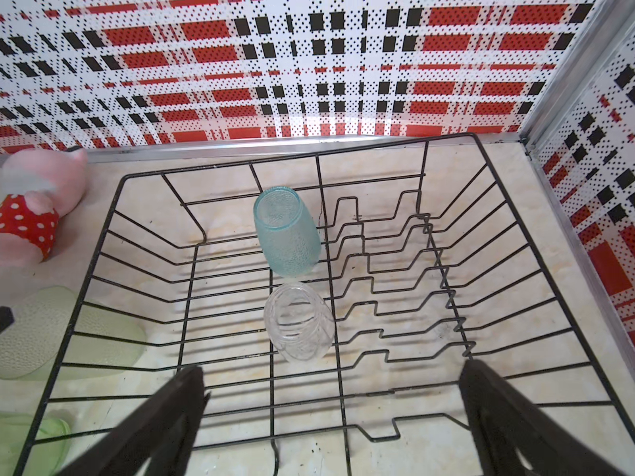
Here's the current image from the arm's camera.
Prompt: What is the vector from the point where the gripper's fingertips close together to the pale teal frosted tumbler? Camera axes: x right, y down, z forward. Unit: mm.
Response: [-46, -44, 193]

